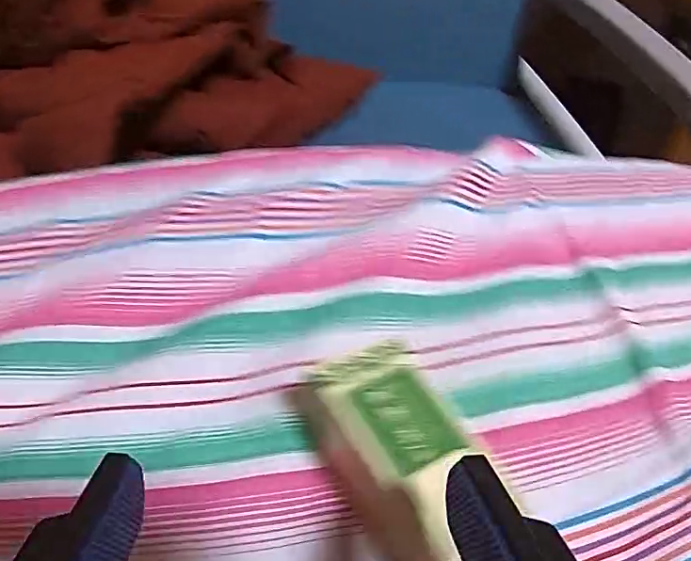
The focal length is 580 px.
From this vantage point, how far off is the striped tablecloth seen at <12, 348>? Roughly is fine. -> Roughly 19 centimetres.
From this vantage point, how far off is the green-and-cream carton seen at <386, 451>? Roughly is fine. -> Roughly 15 centimetres.
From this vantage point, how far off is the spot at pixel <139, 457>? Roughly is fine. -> Roughly 17 centimetres.
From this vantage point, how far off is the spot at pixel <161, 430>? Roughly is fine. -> Roughly 18 centimetres.
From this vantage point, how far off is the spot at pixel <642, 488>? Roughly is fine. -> Roughly 17 centimetres.
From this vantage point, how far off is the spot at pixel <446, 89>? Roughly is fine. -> Roughly 75 centimetres.
